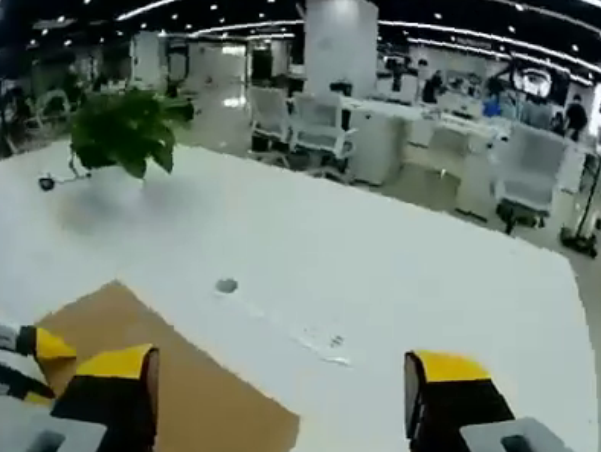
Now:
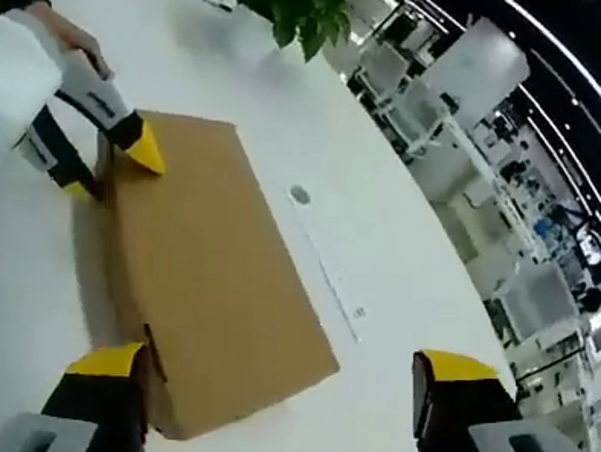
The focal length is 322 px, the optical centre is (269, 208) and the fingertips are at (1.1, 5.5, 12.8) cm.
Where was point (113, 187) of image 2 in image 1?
[50, 382]
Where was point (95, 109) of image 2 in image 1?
out of view
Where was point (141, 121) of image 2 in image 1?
[34, 330]
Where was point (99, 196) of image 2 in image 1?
[51, 393]
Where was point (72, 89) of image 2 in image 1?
out of view
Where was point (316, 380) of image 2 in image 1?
[292, 436]
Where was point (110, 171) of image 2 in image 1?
[44, 373]
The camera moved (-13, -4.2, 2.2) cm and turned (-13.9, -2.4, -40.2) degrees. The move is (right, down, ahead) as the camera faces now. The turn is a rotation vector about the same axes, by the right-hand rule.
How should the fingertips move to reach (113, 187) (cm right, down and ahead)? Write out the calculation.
Match in image 1: (50, 382)
Lens distortion: too large to triangulate
Depth by eye: about 23.5 cm
Right of the camera: about -12.5 cm
Down from the camera: about -1.7 cm
From the fingertips = (right, down, depth) - fingertips = (-12.5, -1.7, 23.5) - (1.1, 5.5, 12.8) = (-13.6, -7.2, 10.7) cm
Would the fingertips close on that exact spot? no
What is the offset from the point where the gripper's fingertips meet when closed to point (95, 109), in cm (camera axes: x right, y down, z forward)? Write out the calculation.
Match in image 1: out of view, so can't triangulate
Depth by eye: about 19.2 cm
Right of the camera: about -12.1 cm
Down from the camera: about -6.9 cm
From the fingertips = (right, down, depth) - fingertips = (-12.1, -6.9, 19.2) - (1.1, 5.5, 12.8) = (-13.2, -12.4, 6.4) cm
Would the fingertips close on that exact spot? no
